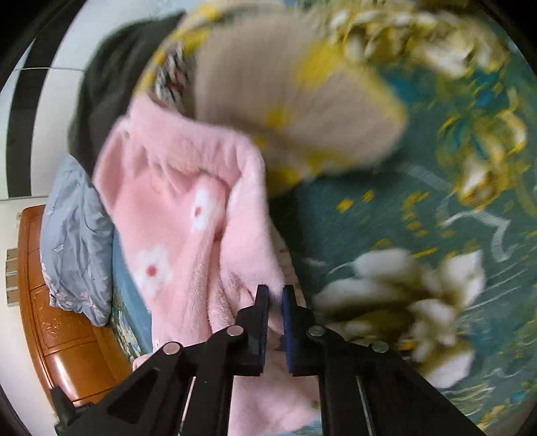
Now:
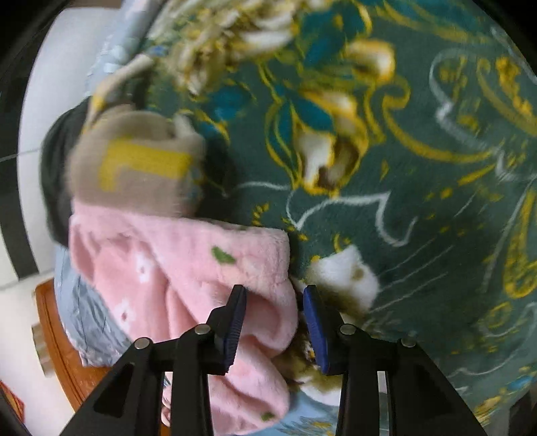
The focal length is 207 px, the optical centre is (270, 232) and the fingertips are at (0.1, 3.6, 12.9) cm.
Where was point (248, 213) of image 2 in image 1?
[403, 194]
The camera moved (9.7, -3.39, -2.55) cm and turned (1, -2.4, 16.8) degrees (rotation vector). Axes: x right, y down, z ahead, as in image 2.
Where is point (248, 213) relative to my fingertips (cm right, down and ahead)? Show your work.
Same point in image 1: (403, 194)
Lens distortion: too large to triangulate
Depth by eye ≈ 13.6 cm
Right of the camera = (x − centre x) × depth ÷ focal length = (248 − 270) × 13.6 ÷ 207 = -1.4 cm
Down from the camera = (y − centre y) × depth ÷ focal length = (213 − 232) × 13.6 ÷ 207 = -1.2 cm
From the fingertips = (right, down, depth) − fingertips = (-1.4, -1.2, 13.6) − (0.1, 3.6, 12.9) = (-1.5, -4.8, 0.7) cm
Between the fingers? no
